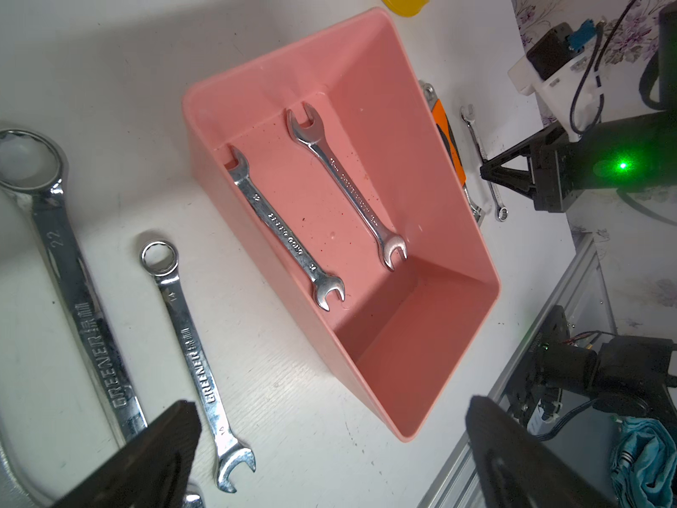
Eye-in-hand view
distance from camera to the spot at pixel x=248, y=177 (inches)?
It's roughly 8.6 in from the lens.
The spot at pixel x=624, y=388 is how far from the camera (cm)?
35.9 cm from the camera.
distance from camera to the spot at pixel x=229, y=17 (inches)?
The depth is 8.6 in.
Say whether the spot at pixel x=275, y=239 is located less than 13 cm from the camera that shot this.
No
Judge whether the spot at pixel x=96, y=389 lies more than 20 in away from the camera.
No
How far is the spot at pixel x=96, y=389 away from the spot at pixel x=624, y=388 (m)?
Straight line: 0.542 m.
